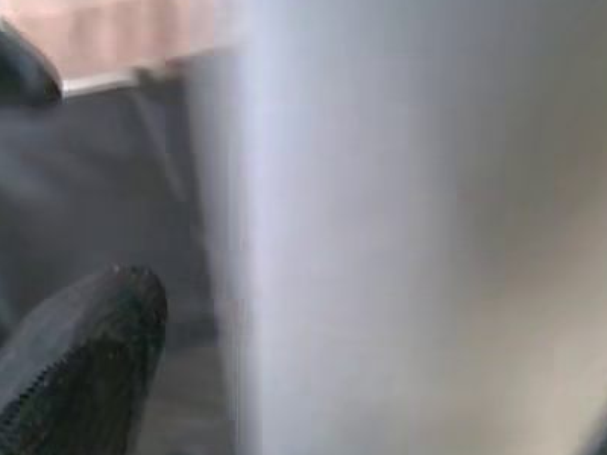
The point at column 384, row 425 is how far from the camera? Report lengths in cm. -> around 6.9 centimeters
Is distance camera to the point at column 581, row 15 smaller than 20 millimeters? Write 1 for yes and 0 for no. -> 0
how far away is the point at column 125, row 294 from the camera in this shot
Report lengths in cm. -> around 8.3 centimeters
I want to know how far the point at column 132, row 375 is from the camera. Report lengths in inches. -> around 3.2 inches
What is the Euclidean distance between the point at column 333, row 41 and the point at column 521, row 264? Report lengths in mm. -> around 27 millimeters
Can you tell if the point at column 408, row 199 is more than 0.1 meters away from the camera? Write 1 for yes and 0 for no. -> 0
